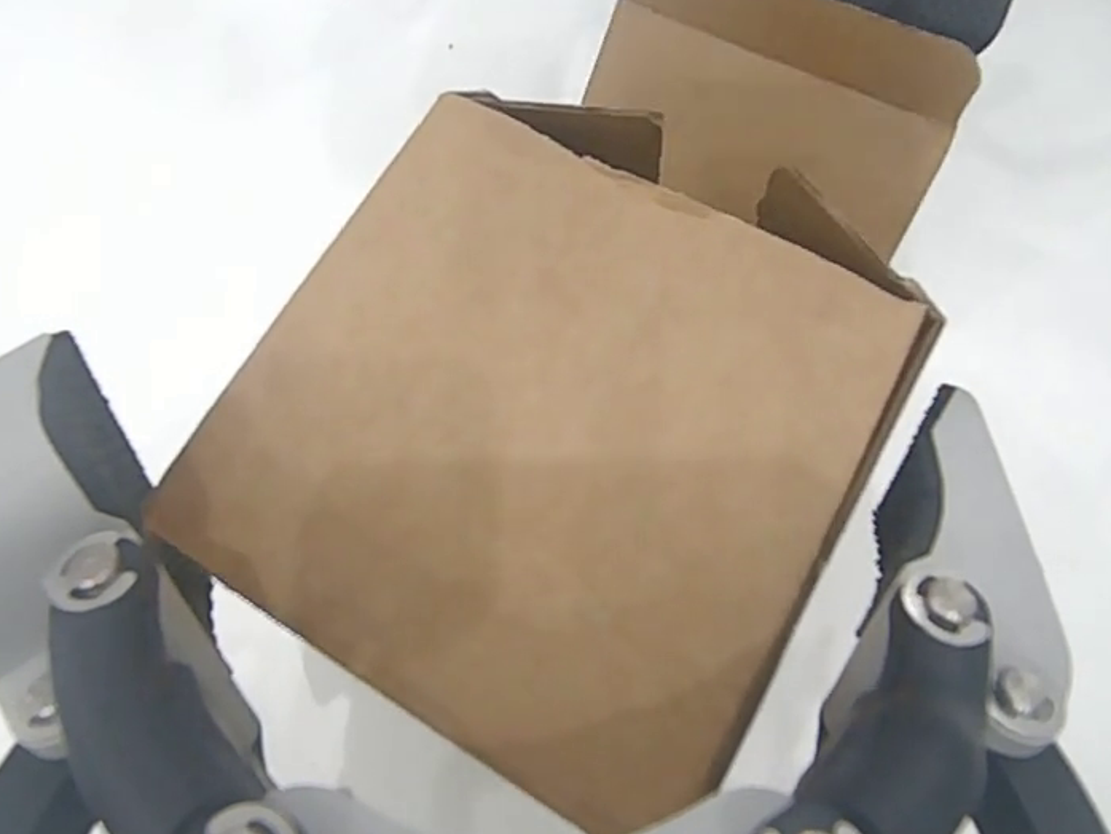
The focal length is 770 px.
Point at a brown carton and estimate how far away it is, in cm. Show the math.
Location: (545, 456)
Opposite edges: (383, 174), (854, 496)
Size in pixels = √((854 − 383)² + (496 − 174)²) = 571 px
True size ≈ 7.8 cm
Distance = focal length × true size ÷ size in pixels = 770 × 7.8 ÷ 571 = 10.5 cm
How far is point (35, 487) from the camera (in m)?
0.09
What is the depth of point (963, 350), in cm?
18.3
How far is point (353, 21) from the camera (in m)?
0.23
